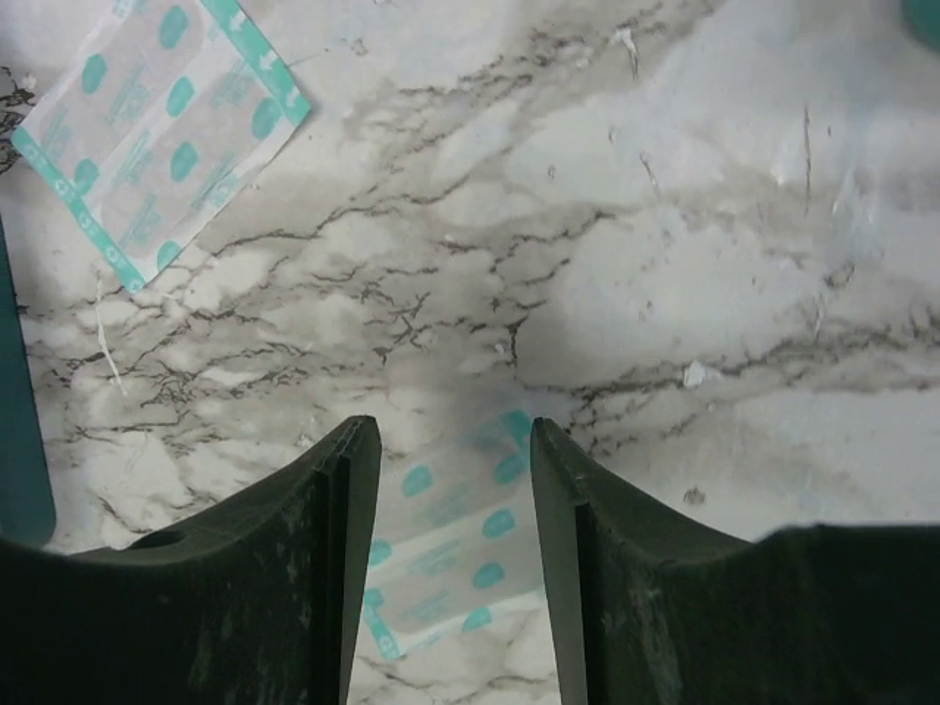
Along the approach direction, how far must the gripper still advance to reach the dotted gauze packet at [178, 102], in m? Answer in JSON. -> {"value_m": 0.090}
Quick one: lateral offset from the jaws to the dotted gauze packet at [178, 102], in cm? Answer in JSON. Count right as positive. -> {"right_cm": -8.4}
